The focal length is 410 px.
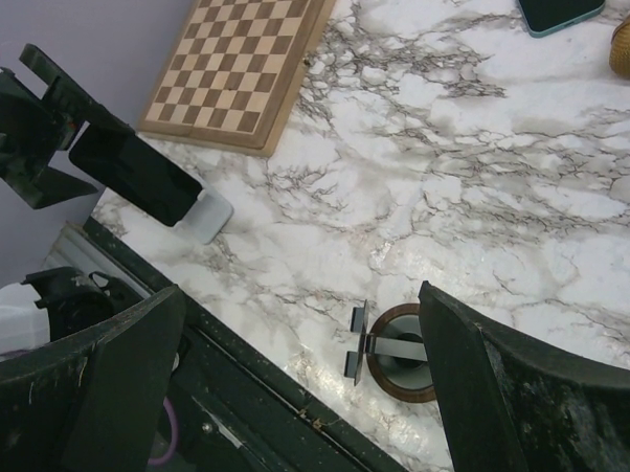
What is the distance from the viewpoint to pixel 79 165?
1.594 feet

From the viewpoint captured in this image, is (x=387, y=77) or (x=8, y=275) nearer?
(x=387, y=77)

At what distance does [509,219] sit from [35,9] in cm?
68.2

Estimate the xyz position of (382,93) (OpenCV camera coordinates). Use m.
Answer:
(0.083, -0.175, 0.508)

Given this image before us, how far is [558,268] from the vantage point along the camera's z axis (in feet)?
1.192

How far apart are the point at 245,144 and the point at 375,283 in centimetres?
26.3

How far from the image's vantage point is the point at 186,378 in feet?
1.679

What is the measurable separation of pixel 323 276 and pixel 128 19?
55.0cm

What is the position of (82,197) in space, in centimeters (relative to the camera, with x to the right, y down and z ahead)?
(-41.9, -7.0, 73.7)

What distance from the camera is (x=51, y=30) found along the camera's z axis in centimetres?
60.3

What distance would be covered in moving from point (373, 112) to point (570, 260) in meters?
0.275

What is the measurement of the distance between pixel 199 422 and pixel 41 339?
7.76 inches

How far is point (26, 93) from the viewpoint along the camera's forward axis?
387 millimetres

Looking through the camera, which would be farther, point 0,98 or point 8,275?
point 8,275

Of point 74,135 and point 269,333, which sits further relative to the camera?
point 269,333

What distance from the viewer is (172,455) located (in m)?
0.485

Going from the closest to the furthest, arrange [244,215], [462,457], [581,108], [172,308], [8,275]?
[462,457]
[172,308]
[581,108]
[244,215]
[8,275]

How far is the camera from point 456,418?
0.108 metres

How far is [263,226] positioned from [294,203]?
2.01 inches

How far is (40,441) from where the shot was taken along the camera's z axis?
0.236 feet

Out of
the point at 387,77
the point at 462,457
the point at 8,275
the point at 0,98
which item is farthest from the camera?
the point at 8,275

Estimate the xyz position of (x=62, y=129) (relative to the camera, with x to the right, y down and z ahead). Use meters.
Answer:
(-0.245, -0.103, 0.397)

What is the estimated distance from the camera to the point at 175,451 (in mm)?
486
